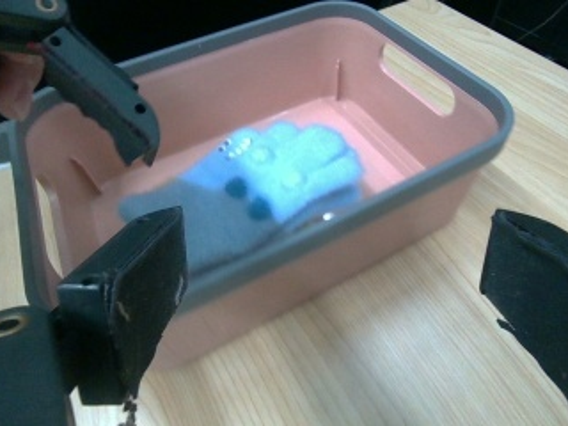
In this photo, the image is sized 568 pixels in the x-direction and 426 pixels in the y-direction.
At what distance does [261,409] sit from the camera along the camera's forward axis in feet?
0.696

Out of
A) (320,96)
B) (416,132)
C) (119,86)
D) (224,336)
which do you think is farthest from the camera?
(320,96)

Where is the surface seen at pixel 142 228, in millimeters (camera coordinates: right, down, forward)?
(-29, 3, 81)

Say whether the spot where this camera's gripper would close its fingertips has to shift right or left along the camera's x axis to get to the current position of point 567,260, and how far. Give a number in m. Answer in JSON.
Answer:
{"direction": "right", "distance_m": 0.038}

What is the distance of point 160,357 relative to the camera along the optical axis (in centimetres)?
20.7

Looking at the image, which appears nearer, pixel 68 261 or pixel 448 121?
pixel 68 261

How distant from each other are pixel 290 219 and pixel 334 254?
0.031 m

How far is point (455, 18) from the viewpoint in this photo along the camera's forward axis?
0.456 meters

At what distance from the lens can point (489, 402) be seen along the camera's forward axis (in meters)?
0.204

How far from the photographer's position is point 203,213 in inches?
8.19

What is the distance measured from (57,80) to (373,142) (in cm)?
25.6

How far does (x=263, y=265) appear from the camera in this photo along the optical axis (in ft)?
0.562

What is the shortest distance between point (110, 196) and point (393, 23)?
256 millimetres

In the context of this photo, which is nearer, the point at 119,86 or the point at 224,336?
the point at 119,86

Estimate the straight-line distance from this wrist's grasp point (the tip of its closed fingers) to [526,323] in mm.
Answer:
54

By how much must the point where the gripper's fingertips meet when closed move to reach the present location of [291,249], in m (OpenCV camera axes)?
(-0.009, 0.010, 0.062)

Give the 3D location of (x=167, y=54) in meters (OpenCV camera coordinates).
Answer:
(-0.084, -0.115, 0.280)

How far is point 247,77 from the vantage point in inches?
12.57

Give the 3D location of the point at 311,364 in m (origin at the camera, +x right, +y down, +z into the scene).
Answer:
(0.016, 0.088, 0.224)

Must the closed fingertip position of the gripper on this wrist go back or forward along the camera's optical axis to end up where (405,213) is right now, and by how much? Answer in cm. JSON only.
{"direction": "forward", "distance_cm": 10.8}

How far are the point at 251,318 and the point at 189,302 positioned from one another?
68 mm

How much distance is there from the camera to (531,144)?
0.319 m

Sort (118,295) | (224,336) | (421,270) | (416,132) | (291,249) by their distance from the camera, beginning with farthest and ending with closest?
(416,132) → (421,270) → (224,336) → (291,249) → (118,295)

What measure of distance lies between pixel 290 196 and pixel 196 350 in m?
0.102

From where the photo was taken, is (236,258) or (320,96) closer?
(236,258)

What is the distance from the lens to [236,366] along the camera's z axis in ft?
0.746

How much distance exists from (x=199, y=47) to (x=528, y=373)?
30.2cm
